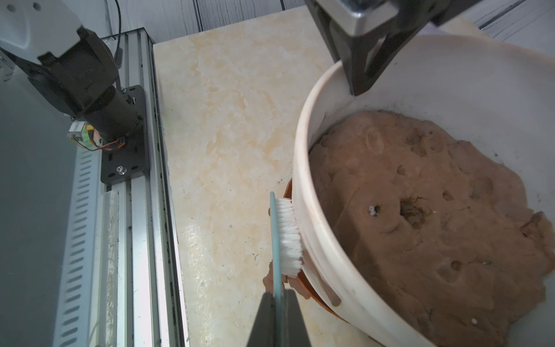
Question: Is the point at <140, 51> at a shallower depth than the point at <419, 54>?
Answer: no

Question: What's the distance to the point at <360, 220> from the camera position? Answer in centimeters. Round it. Just the number.
Answer: 14

Question: distance from camera to the point at <205, 105>? Answer in centimeters. Round it. Just the number.
Answer: 37

Question: Roughly how far is the point at <227, 93> from the point at <360, 220> in the actual scene? Answer in centimeters. Round it. Just the number.
Answer: 34

Question: Say which is more distant from the camera: the point at <227, 93> or the point at <122, 61>.
Answer: point at <122, 61>

Question: Estimate how far from the lens the point at <244, 44> is. Answer in centimeters. Round it. Just the number.
Answer: 44

